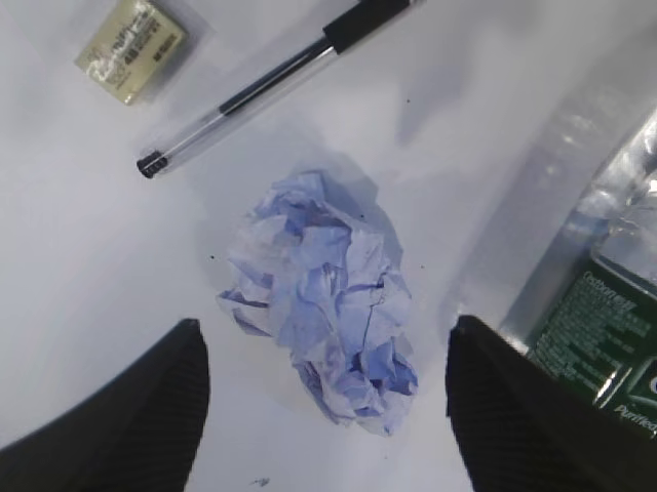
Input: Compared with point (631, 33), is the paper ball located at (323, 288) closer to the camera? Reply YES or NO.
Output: YES.
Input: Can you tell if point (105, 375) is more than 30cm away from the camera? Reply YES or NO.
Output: NO.
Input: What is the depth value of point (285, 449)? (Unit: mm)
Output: 244mm, roughly.
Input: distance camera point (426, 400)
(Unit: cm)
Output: The depth is 24cm.
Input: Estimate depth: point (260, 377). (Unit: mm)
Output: About 229mm from the camera.
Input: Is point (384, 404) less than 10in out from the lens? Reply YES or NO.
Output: YES.
